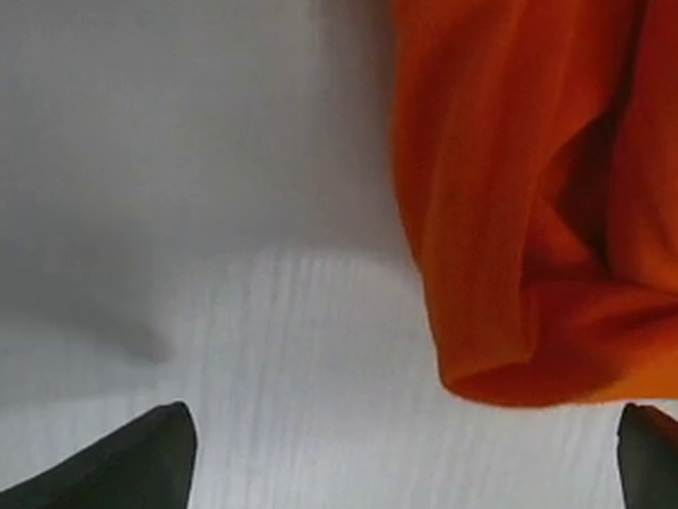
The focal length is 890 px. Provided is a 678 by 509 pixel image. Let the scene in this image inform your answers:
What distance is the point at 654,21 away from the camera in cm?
13.2

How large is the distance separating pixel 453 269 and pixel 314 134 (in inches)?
1.21

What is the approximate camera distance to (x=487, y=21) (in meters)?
0.126

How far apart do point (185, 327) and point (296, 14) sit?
55mm

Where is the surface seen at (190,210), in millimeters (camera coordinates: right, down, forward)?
(-24, -7, 142)

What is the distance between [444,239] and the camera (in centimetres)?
13.5

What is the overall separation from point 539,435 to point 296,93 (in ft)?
0.326

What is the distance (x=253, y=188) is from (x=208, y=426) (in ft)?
0.158

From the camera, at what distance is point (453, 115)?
0.426 ft

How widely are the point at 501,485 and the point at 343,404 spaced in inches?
1.99

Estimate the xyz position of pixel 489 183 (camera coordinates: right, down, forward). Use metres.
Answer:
(0.022, -0.010, 0.132)

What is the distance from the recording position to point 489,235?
5.25 inches

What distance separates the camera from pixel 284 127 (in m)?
0.140

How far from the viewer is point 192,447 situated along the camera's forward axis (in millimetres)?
150

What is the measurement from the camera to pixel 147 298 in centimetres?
14.7

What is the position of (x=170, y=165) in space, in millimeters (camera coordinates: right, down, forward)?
(-26, -13, 138)

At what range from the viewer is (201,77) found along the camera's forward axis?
0.133 m
